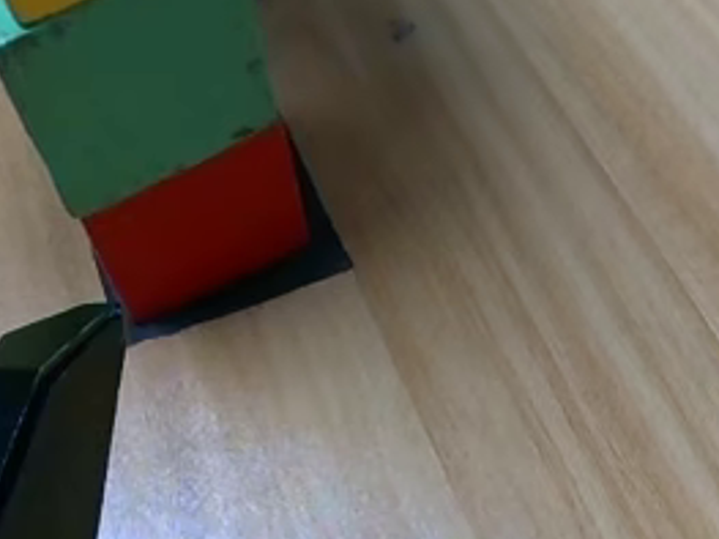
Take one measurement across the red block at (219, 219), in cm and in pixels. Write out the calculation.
True size ≈ 3.8 cm
Opposite edges: (110, 275), (295, 182)
Size in the image = √((295 - 110)² + (275 - 182)²) = 207 px
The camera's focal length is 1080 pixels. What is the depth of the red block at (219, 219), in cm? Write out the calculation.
Distance = focal length × true size / size in the image = 1080 × 3.8 / 207 = 19.8 cm
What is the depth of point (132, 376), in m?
0.20
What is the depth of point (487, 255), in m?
0.21
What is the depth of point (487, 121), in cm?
23.0
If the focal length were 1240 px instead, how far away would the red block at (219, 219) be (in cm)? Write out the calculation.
Distance = focal length × true size / size in the image = 1240 × 3.8 / 207 = 22.8 cm
